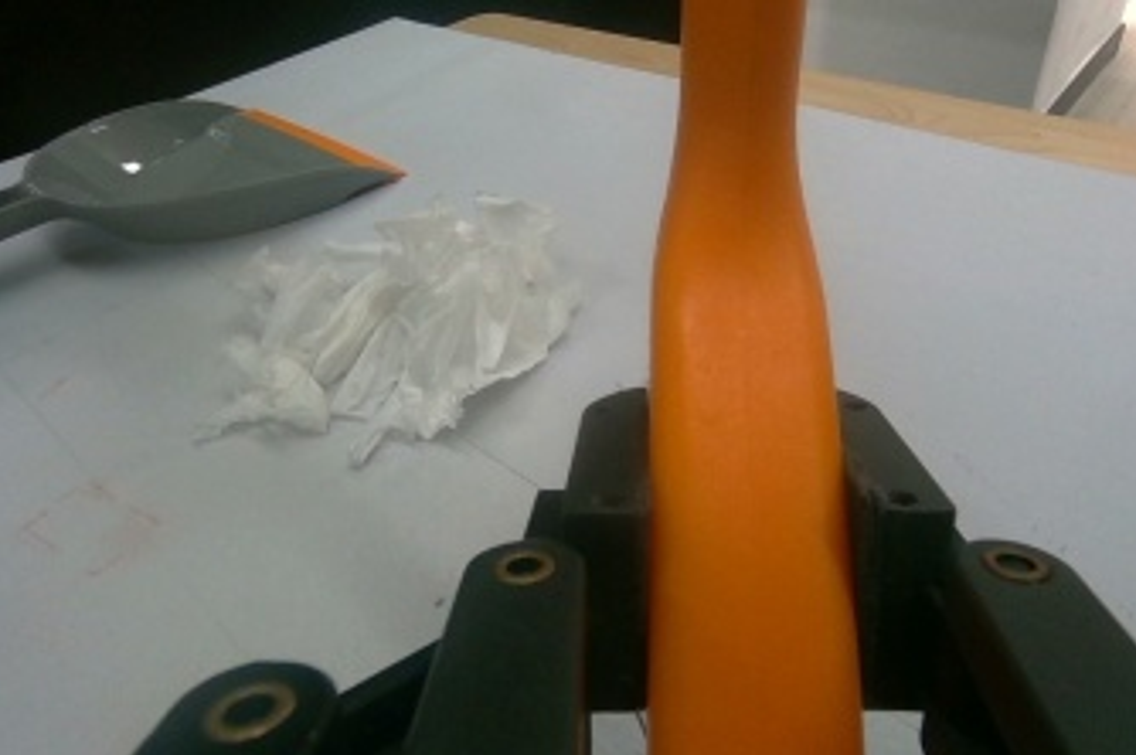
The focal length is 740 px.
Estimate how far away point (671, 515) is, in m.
0.081
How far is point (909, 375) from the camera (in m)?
0.268
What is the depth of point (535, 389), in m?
0.276
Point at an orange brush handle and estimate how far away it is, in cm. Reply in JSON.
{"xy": [756, 753], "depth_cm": 7.0}
